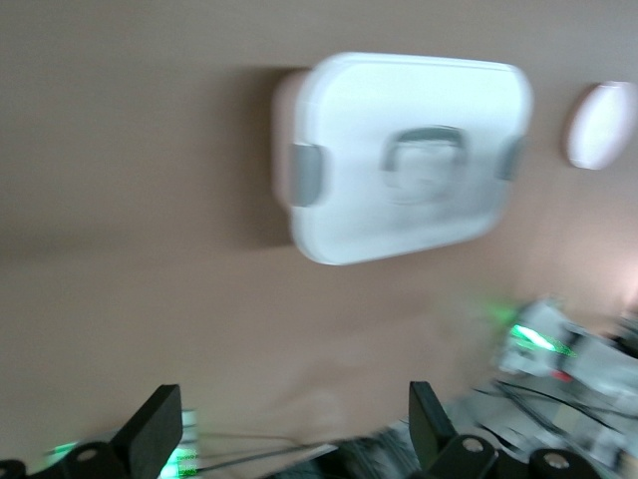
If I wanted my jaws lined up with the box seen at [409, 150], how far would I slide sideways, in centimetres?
11.5 centimetres to the right
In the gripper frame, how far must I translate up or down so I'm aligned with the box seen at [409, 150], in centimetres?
14.8 centimetres up
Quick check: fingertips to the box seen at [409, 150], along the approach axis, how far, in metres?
around 0.316 metres
